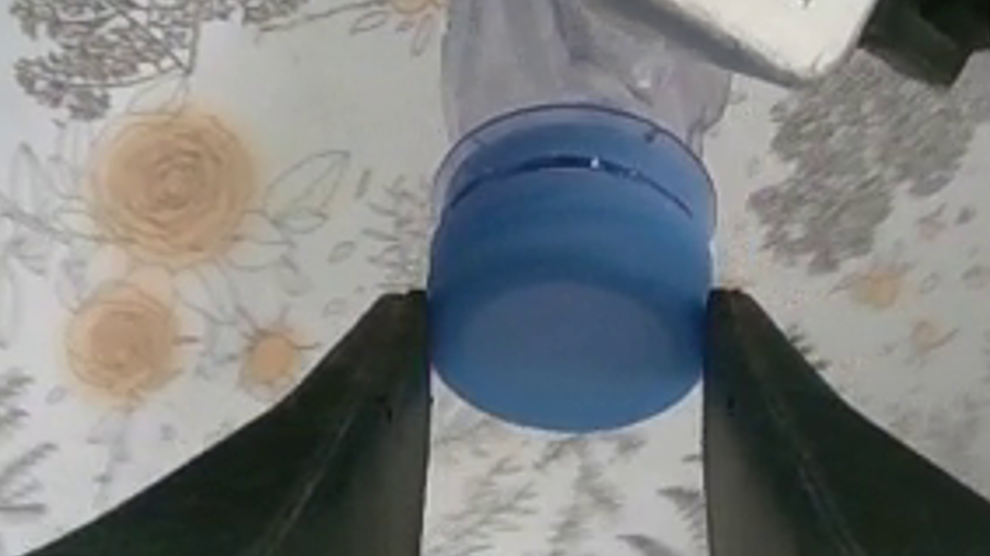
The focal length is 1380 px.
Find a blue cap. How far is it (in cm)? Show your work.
Pixel: (568, 281)
Endpoints: (553, 431), (589, 108)
Apparent size = √((589 - 553)² + (431 - 108)²) = 325 px
Real size ≈ 3.6 cm
Depth = focal length × real size / apparent size = 1380 × 3.6 / 325 = 15.3 cm
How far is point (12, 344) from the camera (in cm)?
33.4
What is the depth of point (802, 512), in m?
0.087
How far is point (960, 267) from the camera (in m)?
0.450
